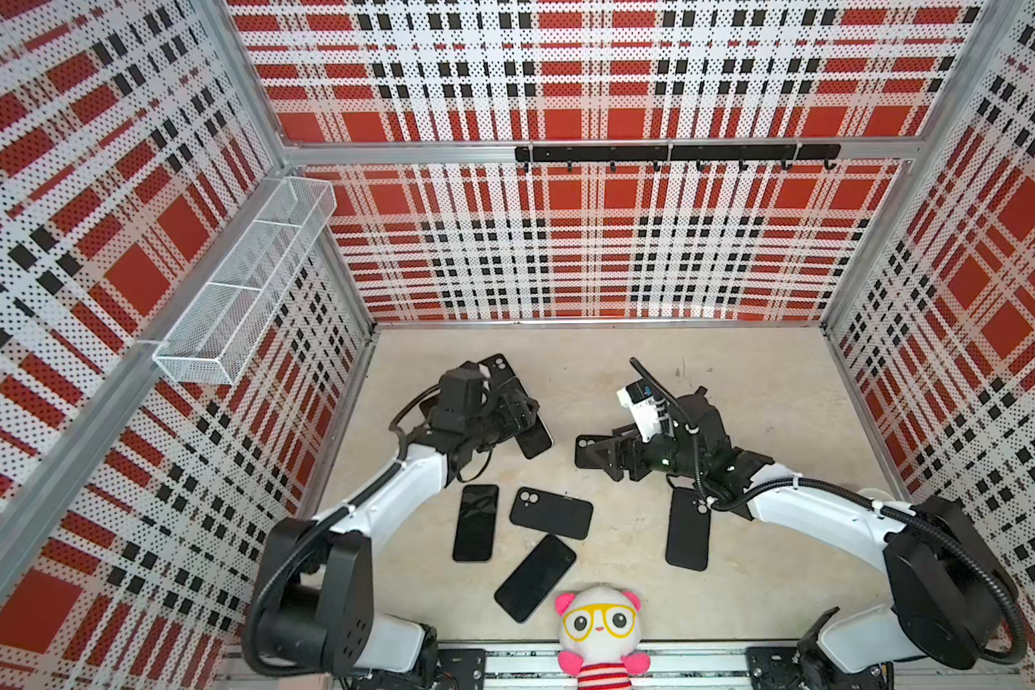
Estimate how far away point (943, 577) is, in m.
0.436
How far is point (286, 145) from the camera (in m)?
0.891
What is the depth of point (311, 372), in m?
1.039
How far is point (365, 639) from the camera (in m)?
0.468
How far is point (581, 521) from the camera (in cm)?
91.6
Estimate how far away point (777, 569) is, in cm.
85.7
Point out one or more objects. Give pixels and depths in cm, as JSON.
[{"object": "black phone case", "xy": [687, 539], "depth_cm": 88.3}, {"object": "black phone case", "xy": [550, 511], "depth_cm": 92.0}, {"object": "white wire mesh basket", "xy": [202, 348], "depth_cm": 68.3}, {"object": "black hook rail", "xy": [614, 154], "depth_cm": 89.7}, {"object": "blue phone black screen", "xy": [522, 592], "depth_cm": 82.7}, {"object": "pink panda plush toy", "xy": [601, 622], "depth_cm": 72.6}]
